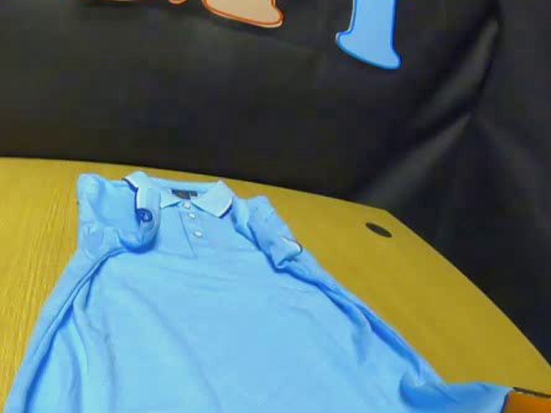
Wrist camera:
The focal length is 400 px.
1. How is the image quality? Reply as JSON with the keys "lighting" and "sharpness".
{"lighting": "bright", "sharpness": "slightly soft"}
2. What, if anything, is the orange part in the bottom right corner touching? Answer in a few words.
Apparently the edge of the blue fabric.
3. Work out how far pixel (305,21) is from the camera's viewpoint.
The camera is 25.0 inches from pixel (305,21).
4. Relative to the camera, is pixel (88,79) nearer than pixel (328,203)?
Yes
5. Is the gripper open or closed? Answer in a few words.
Can't tell; too little is visible.
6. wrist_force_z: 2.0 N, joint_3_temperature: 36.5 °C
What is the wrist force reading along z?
The wrist force along z reads 2.0 N.
